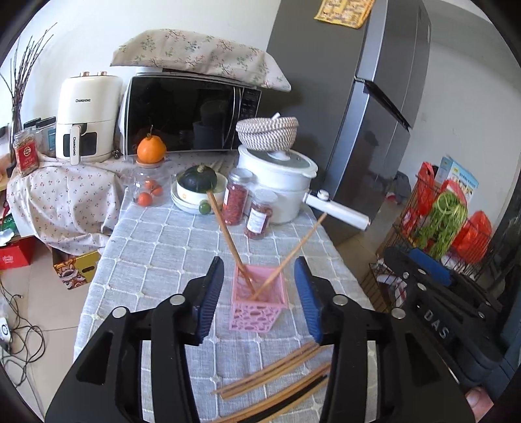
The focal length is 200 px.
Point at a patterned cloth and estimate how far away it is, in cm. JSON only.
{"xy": [158, 249], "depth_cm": 39.9}
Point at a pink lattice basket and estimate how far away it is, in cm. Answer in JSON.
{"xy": [248, 316], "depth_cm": 26.8}
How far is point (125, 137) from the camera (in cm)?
45.4
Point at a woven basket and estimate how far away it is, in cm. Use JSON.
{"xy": [261, 134], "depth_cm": 49.2}
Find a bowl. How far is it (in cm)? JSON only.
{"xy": [190, 197], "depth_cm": 49.5}
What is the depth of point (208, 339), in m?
0.269
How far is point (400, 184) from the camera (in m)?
2.116
